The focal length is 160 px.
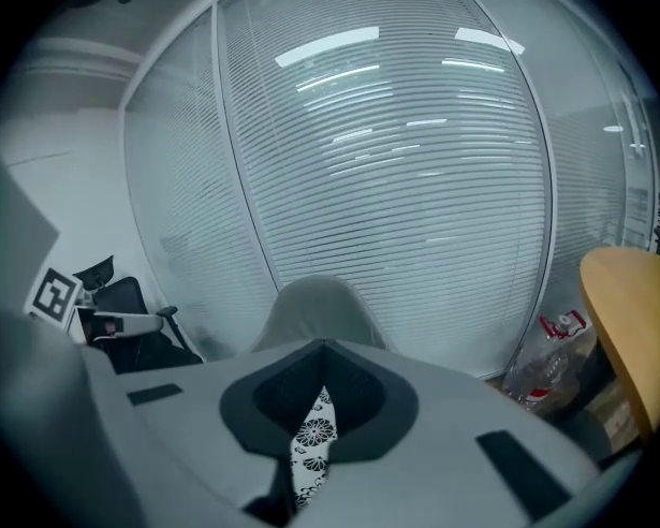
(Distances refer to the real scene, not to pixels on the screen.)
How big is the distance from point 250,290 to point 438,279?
30.76 inches

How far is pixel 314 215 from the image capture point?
1.749 ft

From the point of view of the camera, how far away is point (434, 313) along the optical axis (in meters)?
0.54

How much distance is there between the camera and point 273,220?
574 millimetres

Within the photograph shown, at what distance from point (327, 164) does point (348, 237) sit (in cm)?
24.6

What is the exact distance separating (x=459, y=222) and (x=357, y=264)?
37.5 centimetres

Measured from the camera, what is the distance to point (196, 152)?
536mm

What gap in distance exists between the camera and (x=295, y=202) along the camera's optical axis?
1.747 feet

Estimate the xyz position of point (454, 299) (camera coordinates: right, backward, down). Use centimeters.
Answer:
(45.9, -50.6, 13.2)

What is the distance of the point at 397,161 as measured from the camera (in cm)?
42.6

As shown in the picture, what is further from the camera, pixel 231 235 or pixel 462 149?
pixel 231 235

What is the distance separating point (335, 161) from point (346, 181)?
7.4 cm

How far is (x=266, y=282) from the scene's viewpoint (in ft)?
2.20

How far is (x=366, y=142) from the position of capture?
1.387 feet

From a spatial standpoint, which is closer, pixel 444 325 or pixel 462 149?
pixel 462 149

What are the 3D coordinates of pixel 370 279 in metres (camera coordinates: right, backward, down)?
(0.144, -0.563, 0.055)

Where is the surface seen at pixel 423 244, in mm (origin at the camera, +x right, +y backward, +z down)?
(307, -489, -66)

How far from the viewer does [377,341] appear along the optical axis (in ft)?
1.25

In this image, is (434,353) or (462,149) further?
(434,353)

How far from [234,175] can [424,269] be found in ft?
2.60

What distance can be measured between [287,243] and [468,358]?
3.123 feet
